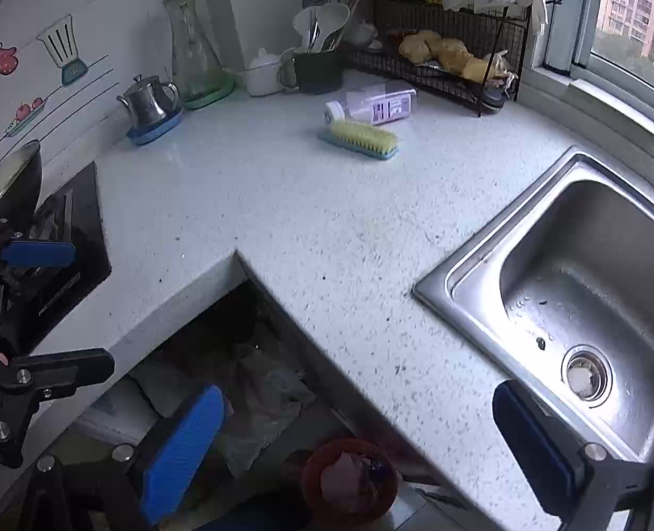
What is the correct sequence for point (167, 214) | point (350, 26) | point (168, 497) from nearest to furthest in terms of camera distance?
point (168, 497)
point (167, 214)
point (350, 26)

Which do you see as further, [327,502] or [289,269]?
[327,502]

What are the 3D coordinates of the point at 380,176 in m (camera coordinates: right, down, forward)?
(0.058, -0.101, 0.350)

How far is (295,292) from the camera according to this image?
27.0 cm

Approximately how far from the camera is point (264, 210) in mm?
339

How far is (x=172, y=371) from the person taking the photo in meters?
0.518

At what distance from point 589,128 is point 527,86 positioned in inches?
5.30

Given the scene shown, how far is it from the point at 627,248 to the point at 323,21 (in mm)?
634

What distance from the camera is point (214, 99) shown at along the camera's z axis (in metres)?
0.576

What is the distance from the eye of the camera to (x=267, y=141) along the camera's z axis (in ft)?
1.418

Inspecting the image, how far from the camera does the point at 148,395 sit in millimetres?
484

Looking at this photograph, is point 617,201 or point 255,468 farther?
point 255,468

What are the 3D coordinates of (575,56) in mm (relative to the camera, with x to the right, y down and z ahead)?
(436, -403, 361)

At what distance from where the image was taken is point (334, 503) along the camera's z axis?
63.5 cm

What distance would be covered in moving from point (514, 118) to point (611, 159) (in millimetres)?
190

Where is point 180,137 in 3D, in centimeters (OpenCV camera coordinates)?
(-26.5, -23.1, 50.1)

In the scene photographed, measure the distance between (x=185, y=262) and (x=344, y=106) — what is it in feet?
0.899

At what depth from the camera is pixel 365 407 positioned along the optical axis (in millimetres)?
220

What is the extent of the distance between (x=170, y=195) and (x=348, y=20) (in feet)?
1.343

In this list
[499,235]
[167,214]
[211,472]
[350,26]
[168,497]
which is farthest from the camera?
[211,472]

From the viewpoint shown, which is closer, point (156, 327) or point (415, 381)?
point (415, 381)

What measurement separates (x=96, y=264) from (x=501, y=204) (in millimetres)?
481

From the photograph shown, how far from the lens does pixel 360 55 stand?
547mm
